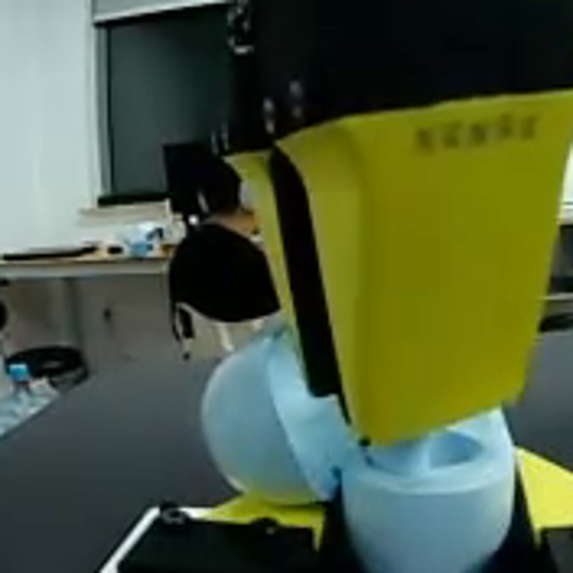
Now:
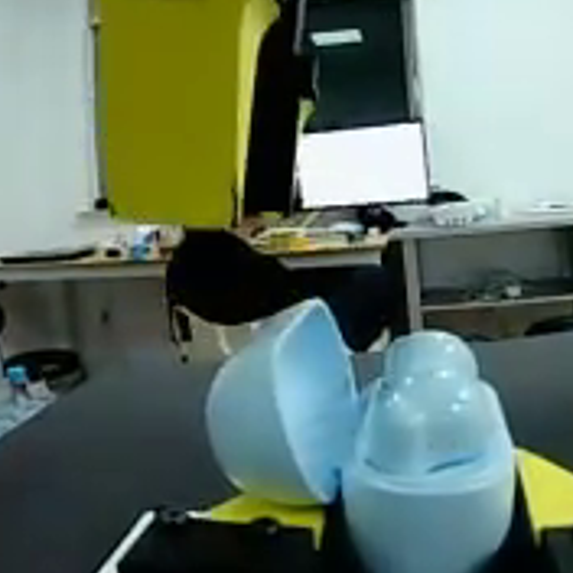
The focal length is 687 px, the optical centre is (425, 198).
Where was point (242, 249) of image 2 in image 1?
[244, 246]
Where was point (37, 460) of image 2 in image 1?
[39, 457]
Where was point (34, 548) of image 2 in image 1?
[37, 545]
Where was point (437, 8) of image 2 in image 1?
hidden
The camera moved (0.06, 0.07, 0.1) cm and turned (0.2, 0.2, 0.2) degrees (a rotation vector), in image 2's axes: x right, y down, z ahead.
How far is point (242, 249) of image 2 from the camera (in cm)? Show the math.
Same point in image 1: (244, 246)
Lens distortion: small
Corrected for the turn = (244, 246) rotated by (-0.2, -0.2, -0.2) degrees = (242, 249)
Disparity in x = 242 - 242 = 0 px, too small to triangulate
Depth ≈ 168.6 cm
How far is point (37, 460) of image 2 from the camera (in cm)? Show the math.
Same point in image 1: (39, 457)
Lens distortion: too large to triangulate
Depth ≈ 42.5 cm
